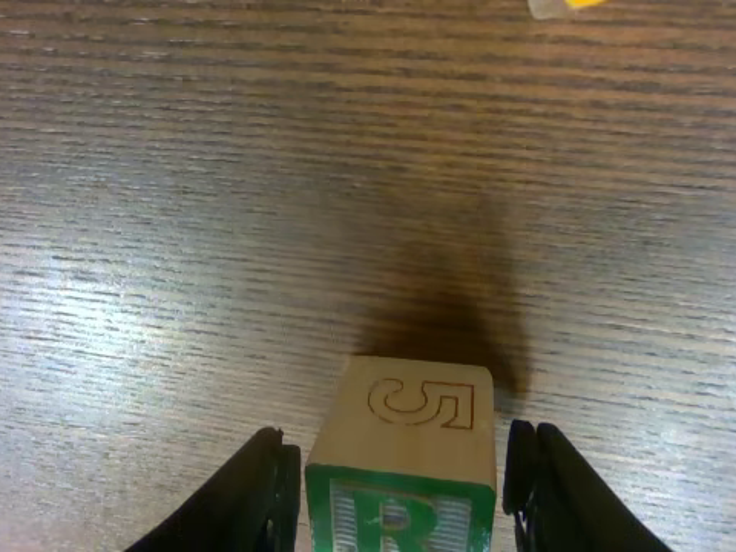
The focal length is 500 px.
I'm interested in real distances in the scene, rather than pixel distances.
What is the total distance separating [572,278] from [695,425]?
42 millimetres

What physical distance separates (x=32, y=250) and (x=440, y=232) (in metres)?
0.09

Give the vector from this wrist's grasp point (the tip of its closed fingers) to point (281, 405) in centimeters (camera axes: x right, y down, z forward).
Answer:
(-2.1, -0.5, 2.1)

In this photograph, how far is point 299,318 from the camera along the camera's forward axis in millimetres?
104

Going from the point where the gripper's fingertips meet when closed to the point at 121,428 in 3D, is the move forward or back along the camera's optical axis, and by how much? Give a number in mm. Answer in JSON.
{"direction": "forward", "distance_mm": 35}

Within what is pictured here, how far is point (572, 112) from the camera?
7.8 cm

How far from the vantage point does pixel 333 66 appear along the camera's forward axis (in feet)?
0.27

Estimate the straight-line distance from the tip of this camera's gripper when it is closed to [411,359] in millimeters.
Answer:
21

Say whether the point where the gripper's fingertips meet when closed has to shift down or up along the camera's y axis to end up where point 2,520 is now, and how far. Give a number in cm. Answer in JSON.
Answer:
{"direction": "down", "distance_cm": 4.3}

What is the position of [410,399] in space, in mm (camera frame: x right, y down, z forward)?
(8, 23, 92)

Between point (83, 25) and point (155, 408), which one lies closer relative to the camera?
point (83, 25)

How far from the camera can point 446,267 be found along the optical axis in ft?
0.31

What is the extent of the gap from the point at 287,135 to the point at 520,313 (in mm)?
54

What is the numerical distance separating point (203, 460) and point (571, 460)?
94 mm

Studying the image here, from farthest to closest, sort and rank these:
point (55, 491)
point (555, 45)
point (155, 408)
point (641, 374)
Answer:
point (55, 491) > point (155, 408) > point (641, 374) > point (555, 45)

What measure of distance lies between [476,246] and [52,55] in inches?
3.31

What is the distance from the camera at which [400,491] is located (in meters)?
0.08

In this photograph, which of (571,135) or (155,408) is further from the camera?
(155,408)

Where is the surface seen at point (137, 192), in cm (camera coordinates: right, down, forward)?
(-4.6, -1.7, 9.9)

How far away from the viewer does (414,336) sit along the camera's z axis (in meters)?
0.10

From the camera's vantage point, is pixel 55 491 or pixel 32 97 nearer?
pixel 32 97

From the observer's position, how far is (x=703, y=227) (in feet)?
0.27

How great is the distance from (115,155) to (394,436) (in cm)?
7.4

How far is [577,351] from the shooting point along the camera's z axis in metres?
0.10

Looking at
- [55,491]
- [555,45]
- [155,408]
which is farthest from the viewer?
[55,491]

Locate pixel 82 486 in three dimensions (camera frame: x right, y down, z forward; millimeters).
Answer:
(-82, 61, 143)

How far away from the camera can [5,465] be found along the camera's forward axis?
0.478 ft
